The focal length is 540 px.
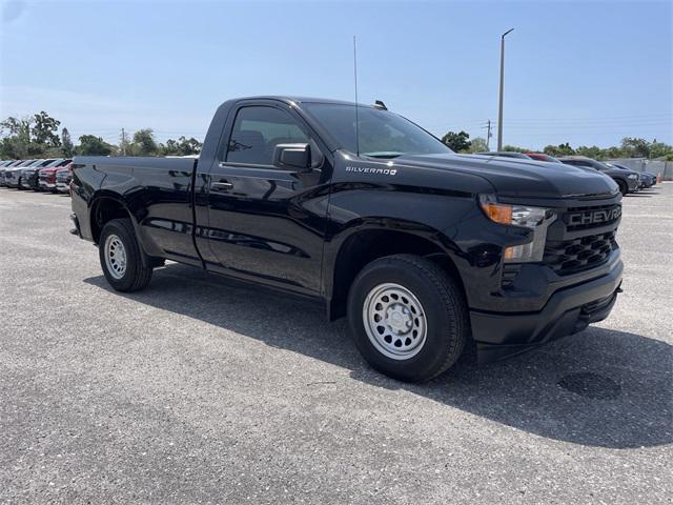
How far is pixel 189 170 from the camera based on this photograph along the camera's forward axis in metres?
4.93

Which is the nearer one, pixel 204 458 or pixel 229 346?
pixel 204 458

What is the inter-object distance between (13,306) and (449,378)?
4.45 m

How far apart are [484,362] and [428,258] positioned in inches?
29.9

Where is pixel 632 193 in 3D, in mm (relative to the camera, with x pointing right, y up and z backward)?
(13742, 2758, -25281)

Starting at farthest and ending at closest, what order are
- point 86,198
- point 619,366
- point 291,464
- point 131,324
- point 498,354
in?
1. point 86,198
2. point 131,324
3. point 619,366
4. point 498,354
5. point 291,464

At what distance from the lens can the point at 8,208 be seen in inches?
669

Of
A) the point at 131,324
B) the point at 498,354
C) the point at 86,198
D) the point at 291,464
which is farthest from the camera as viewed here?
the point at 86,198

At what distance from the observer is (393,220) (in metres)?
3.49

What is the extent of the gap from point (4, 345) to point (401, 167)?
11.4 feet

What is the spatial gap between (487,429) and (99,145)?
4992 centimetres

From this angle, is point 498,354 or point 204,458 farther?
point 498,354

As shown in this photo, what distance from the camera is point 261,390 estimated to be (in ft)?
11.7

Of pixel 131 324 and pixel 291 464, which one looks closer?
pixel 291 464

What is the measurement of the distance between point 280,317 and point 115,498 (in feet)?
8.99

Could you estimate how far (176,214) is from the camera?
510 cm

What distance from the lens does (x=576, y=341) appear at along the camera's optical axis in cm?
439

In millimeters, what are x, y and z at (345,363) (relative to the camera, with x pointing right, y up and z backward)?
(66, -820, -4023)

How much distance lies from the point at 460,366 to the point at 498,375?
11.1 inches

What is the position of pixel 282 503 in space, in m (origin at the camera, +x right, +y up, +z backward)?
(-0.24, -1.12, -2.43)

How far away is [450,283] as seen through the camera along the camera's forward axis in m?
3.38

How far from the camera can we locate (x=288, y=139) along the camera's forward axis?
4.30m

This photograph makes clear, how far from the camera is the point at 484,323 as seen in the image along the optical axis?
3230mm
